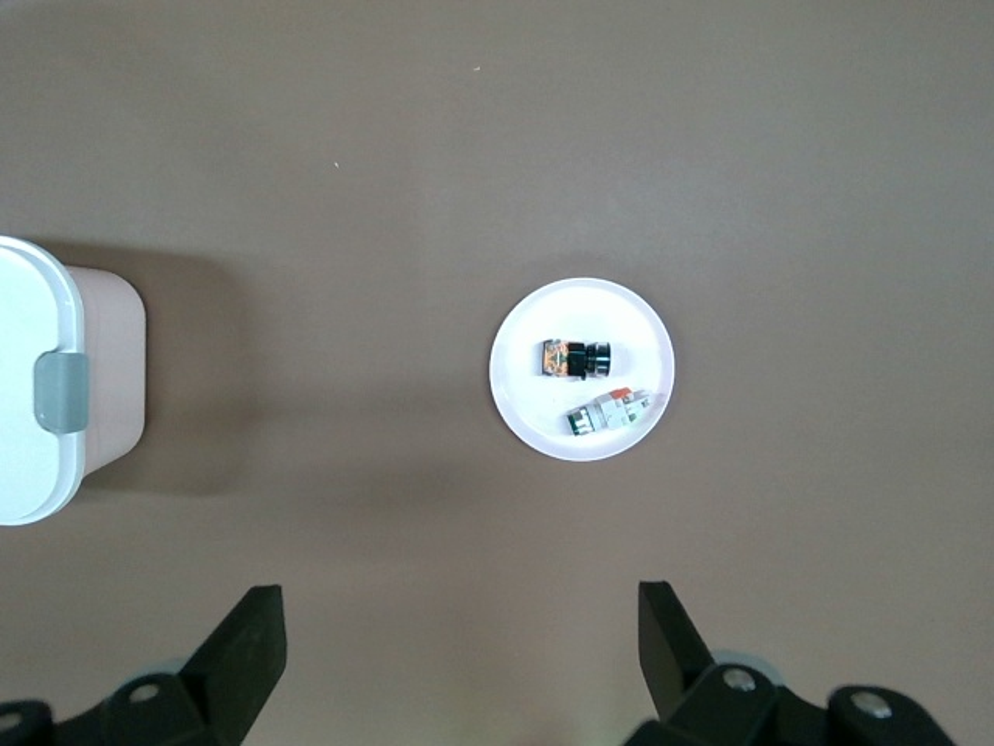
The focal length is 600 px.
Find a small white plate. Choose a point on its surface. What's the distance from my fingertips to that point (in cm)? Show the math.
Where the fingertips would meet: at (460, 594), depth ≈ 16.4 cm
Small white plate: at (581, 310), depth ≈ 60.8 cm
Ahead = object depth - fingertip depth = 60.8 - 16.4 = 44.4 cm
Right of the fingertips ≈ 9.3 cm
Down from the fingertips ≈ -12.6 cm
Straight-line distance = sqrt(ahead^2 + right^2 + down^2) = sqrt(44.4^2 + 9.3^2 + (-12.6)^2) = 47.1 cm
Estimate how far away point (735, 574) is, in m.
0.645
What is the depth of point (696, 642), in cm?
11.8
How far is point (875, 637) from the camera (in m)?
0.651
